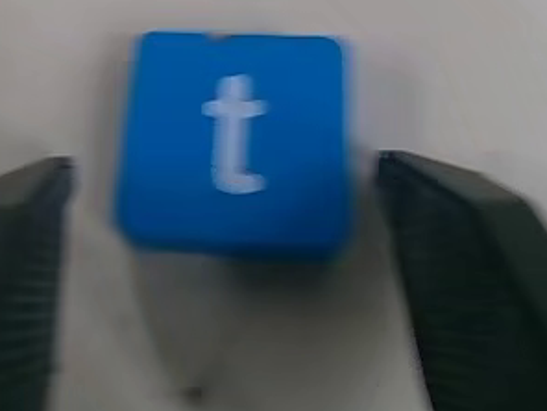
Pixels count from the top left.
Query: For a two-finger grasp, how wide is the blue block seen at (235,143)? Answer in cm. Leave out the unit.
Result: 3.6
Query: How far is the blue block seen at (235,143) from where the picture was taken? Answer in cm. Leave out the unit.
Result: 11.7
